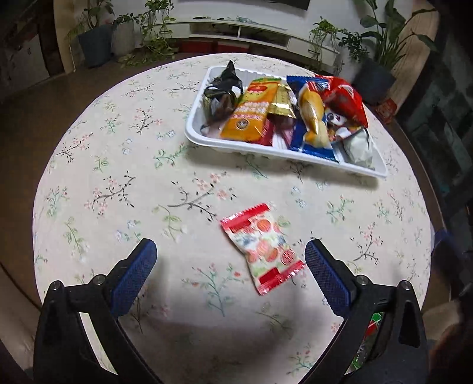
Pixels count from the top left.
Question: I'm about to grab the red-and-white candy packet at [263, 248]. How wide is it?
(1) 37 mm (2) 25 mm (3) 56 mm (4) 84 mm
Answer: 1

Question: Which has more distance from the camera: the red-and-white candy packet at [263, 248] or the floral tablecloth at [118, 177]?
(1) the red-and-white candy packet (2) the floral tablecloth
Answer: 2

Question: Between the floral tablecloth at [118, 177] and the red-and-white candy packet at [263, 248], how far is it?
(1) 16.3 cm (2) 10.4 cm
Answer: 1

